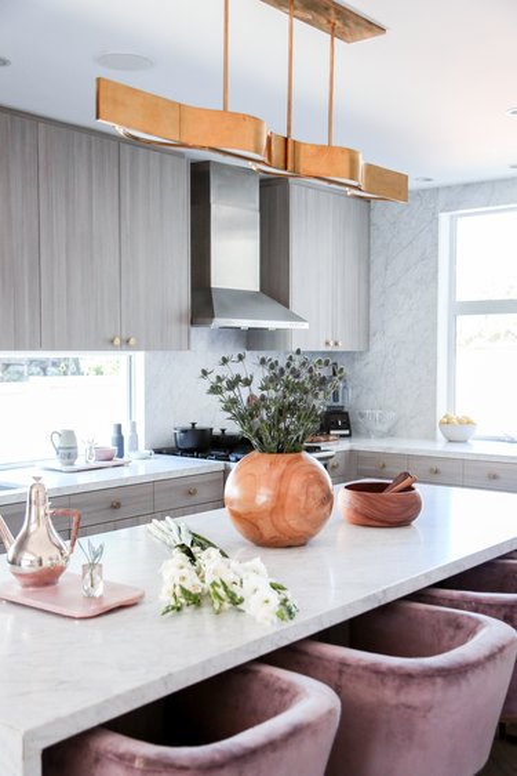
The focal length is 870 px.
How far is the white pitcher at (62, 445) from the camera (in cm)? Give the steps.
Opposite edges: (63, 429), (63, 465)
Physical size ≈ 18.5 cm
Size in pixels = 465 − 429 = 36 px
Distance from the camera = focal length × physical size / size in pixels = 870 × 18.5 / 36 = 447.1 cm
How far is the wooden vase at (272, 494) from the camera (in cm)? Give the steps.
Opposite edges: (224, 499), (334, 499)
Physical size ≈ 31.6 cm
Size in pixels = 334 − 224 = 110 px
Distance from the camera = focal length × physical size / size in pixels = 870 × 31.6 / 110 = 249.9 cm
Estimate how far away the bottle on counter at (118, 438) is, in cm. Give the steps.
Opposite edges: (117, 422), (118, 458)
Physical size ≈ 19.7 cm
Size in pixels = √((118 − 117)² + (458 − 422)²) = 36 px
Distance from the camera = focal length × physical size / size in pixels = 870 × 19.7 / 36 = 476.1 cm
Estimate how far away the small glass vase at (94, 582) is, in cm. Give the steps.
Opposite edges: (92, 562), (93, 598)
Physical size ≈ 8.1 cm
Size in pixels = √((93 − 92)² + (598 − 562)²) = 36 px
Distance from the camera = focal length × physical size / size in pixels = 870 × 8.1 / 36 = 195.8 cm
